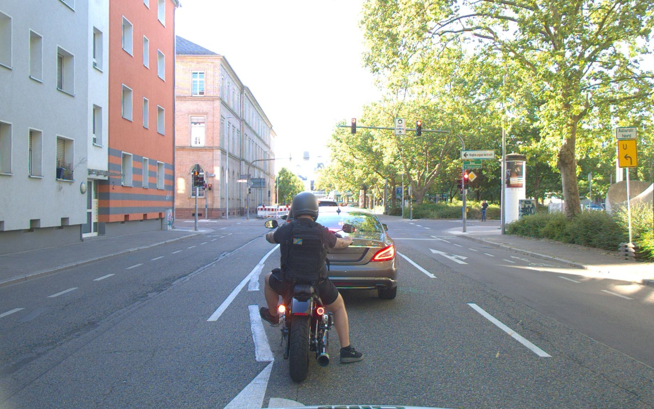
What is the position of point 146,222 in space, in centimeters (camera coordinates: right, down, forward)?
(-910, 97, 2695)

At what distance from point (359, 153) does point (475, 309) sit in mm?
63081

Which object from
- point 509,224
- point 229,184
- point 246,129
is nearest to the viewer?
point 509,224

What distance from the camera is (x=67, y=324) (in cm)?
718

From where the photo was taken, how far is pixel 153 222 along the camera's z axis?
28156mm

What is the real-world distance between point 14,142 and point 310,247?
13.4 meters

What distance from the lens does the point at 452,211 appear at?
5246 cm

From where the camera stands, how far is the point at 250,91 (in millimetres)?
62256

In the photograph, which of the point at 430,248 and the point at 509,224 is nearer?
the point at 430,248

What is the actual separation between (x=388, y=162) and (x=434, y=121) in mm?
9648

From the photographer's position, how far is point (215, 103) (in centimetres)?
4810

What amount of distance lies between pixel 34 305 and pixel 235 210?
1907 inches

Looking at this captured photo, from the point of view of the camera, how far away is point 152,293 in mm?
9594

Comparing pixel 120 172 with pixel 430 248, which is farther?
pixel 120 172

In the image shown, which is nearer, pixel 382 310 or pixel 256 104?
pixel 382 310

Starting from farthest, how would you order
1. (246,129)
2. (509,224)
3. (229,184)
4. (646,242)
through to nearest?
1. (246,129)
2. (229,184)
3. (509,224)
4. (646,242)

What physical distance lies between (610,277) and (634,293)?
96.1 inches

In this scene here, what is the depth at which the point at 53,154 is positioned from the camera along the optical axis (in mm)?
17204

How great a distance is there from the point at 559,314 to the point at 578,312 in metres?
0.39

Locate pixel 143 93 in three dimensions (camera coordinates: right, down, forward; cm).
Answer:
(-890, -483, 2596)

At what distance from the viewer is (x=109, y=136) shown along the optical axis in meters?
21.8

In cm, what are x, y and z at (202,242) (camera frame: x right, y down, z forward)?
(-509, 156, 2150)

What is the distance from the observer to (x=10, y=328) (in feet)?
23.1
